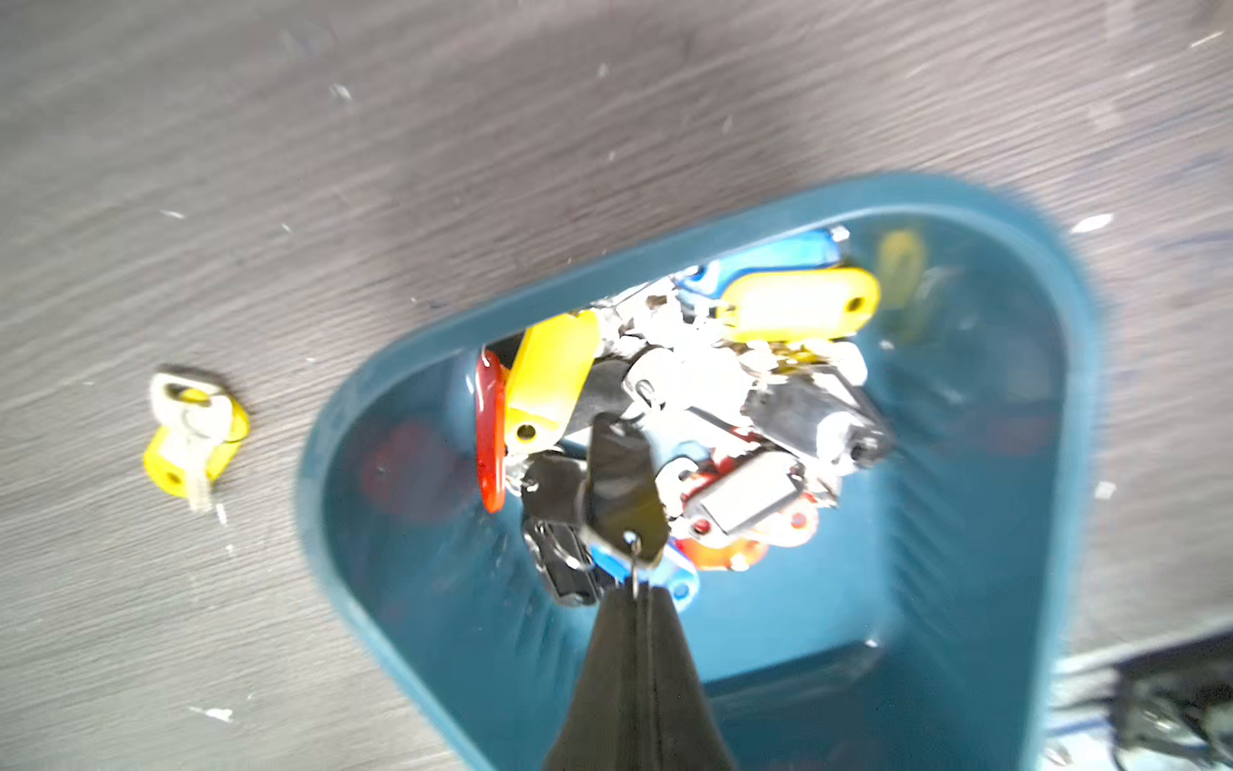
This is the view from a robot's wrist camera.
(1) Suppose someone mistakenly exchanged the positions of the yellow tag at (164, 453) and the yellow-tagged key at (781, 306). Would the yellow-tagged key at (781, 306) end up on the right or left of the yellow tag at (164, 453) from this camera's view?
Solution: left
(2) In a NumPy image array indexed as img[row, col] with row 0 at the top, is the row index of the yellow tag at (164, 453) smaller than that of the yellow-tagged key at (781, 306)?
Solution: no
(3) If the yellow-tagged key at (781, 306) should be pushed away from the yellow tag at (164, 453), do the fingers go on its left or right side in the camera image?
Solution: left
